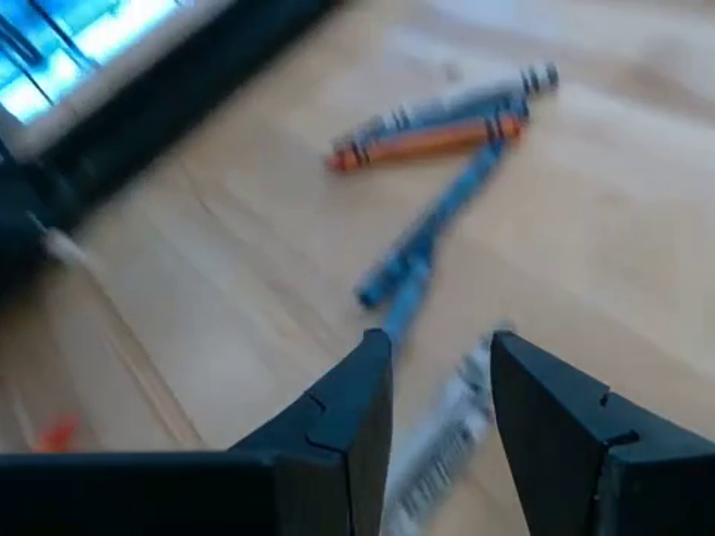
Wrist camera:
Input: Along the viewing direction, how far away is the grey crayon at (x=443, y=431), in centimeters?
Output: 14.3 centimeters
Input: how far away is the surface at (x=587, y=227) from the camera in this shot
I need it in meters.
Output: 0.168 meters
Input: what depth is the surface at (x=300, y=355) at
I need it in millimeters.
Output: 186 millimeters
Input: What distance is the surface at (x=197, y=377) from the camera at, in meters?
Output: 0.198 meters
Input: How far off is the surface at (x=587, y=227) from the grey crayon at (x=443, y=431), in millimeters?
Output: 89 millimeters
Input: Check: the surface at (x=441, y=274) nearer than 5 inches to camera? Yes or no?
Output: No
